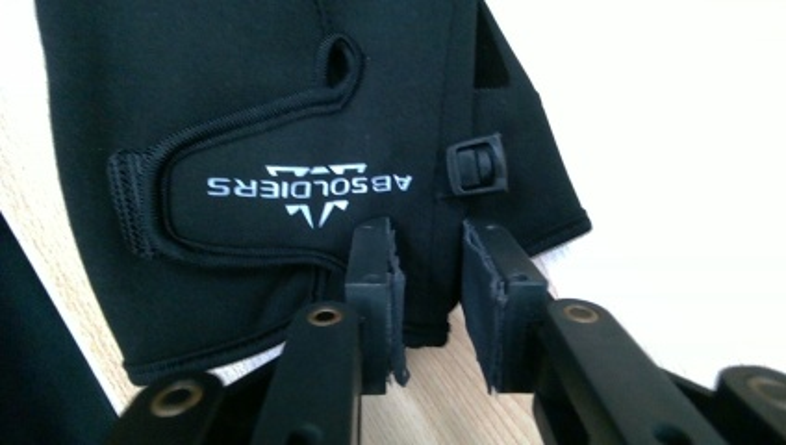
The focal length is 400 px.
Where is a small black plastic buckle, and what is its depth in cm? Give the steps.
Position in the image: (475, 154)
Opposite edges: (449, 170), (504, 161)
Apparent size = sqrt((504 - 449)^2 + (170 - 161)^2) = 56 px
True size ≈ 1.2 cm
Distance = focal length * true size / apparent size = 400 * 1.2 / 56 = 8.6 cm
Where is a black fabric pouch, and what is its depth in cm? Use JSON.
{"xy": [288, 119], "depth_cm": 9.0}
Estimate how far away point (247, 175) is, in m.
0.092
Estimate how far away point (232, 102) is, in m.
0.092
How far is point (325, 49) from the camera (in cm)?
9.6
